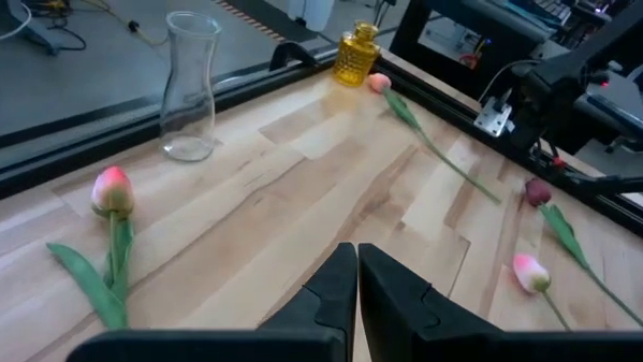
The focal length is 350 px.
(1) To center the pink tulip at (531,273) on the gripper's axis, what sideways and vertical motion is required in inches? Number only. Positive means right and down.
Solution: 8.7, 6.3
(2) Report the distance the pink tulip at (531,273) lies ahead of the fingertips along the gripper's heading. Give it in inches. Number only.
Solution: 9.6
